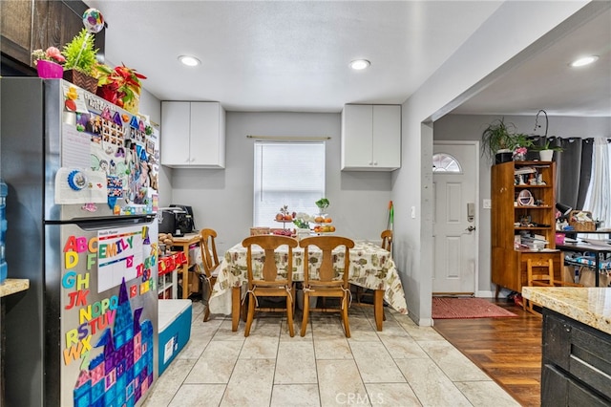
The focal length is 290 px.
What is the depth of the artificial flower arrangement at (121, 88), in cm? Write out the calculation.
Opposite edges: (96, 78), (146, 78)
True size ≈ 26.5 cm
Size in pixels = 146 - 96 = 50 px
Depth = focal length × true size / size in pixels = 290 × 26.5 / 50 = 153.7 cm
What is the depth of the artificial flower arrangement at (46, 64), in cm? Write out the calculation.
Opposite edges: (33, 61), (65, 61)
True size ≈ 13.5 cm
Size in pixels = 65 - 33 = 32 px
Depth = focal length × true size / size in pixels = 290 × 13.5 / 32 = 122.3 cm
